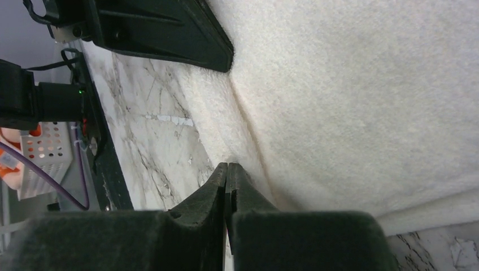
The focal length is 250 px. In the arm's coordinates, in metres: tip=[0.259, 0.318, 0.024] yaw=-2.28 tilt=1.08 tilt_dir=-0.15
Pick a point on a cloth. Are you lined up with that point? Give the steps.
Cloth: pixel (340, 110)
Spot straight below the gripper: (237, 166)
Gap right in the image ~ 0.065 m
Gap up in the image ~ 0.031 m
Image right, in the arm's axes = (cos(yaw), sin(yaw)) = (cos(-2.28), sin(-2.28)) = (-0.651, -0.759)
Image up, in the arm's axes = (-sin(yaw), cos(yaw)) = (0.759, -0.651)
Move = gap right * image right + gap up * image up = 0.065 * (-0.651, -0.759) + 0.031 * (0.759, -0.651) = (-0.019, -0.070) m
Target = tip + move = (0.259, 0.318) + (-0.019, -0.070) = (0.240, 0.248) m
Length of the move = sqrt((-0.019)**2 + (-0.070)**2) = 0.073 m
Lined up (within 0.02 m)? 0.073 >= 0.02, so no
